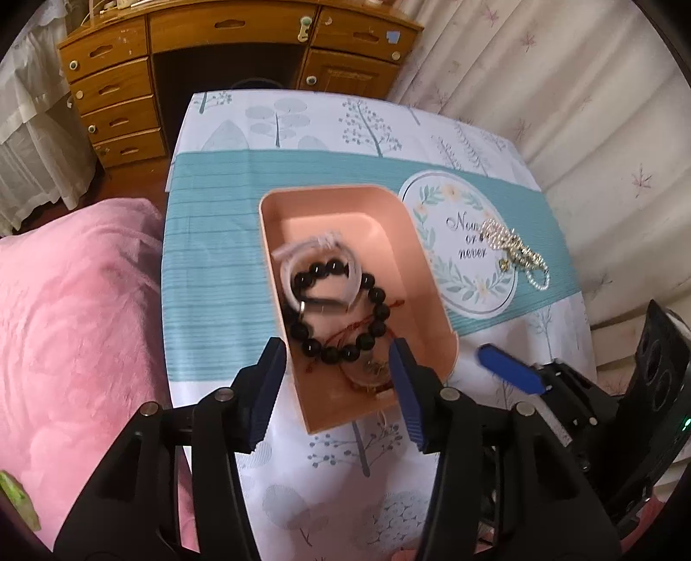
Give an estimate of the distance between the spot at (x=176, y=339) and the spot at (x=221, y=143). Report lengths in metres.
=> Approx. 0.212 m.
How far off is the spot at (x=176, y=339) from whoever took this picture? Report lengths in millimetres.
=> Approx. 180 mm.
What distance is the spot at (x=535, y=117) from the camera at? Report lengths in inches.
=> Approx. 16.8 in.
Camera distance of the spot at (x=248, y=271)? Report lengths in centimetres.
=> Approx. 21.6 cm.
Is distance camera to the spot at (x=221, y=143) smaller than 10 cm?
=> No.
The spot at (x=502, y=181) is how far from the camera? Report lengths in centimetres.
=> Approx. 40.2 cm.
